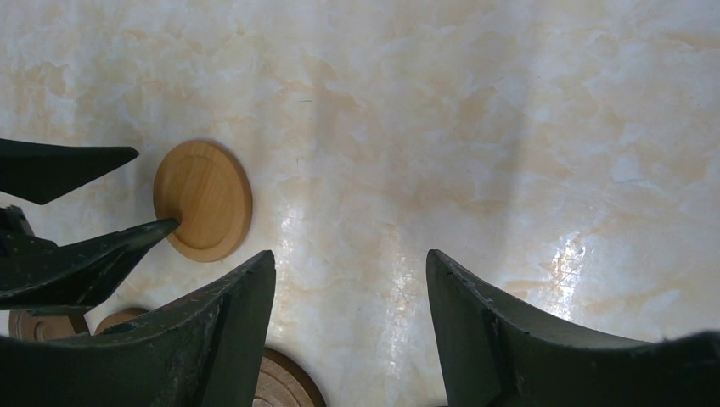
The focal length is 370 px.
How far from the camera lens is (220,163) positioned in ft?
0.849

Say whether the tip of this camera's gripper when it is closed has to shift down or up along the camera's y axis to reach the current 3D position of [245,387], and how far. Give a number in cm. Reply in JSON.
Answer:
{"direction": "down", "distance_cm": 3.4}

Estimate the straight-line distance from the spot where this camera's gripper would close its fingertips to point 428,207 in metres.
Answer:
0.082

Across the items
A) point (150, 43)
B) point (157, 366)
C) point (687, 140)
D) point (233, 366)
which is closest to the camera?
point (157, 366)

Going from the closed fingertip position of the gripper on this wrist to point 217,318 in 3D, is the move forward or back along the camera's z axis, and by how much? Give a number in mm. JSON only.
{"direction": "back", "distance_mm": 64}

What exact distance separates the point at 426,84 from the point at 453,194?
64mm

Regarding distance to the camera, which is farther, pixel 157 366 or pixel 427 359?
pixel 427 359

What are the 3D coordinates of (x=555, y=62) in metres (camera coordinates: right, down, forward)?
(0.099, -0.073, 0.184)

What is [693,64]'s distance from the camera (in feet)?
0.539

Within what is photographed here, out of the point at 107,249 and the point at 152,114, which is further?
the point at 152,114

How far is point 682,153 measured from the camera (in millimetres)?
169

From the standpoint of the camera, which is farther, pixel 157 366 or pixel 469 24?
pixel 469 24

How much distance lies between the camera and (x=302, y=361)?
25.9cm

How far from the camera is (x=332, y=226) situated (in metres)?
0.239

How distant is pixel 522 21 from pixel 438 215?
0.363 ft

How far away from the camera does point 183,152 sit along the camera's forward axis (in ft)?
0.885

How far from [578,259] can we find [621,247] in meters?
0.020

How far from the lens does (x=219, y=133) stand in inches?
10.39

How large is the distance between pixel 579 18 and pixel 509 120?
57mm

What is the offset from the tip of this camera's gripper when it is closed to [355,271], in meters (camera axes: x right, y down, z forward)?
(0.001, 0.022, 0.087)

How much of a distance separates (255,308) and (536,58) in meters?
0.178

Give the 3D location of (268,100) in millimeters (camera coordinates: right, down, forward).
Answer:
(-62, -71, 246)

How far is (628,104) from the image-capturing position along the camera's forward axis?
17.5 cm

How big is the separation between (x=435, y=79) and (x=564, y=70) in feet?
0.211

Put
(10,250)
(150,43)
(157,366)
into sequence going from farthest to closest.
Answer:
(150,43) > (10,250) > (157,366)

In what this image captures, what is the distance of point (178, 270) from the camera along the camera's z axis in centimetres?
29.3

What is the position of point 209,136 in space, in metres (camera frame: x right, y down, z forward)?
(-0.110, -0.051, 0.267)
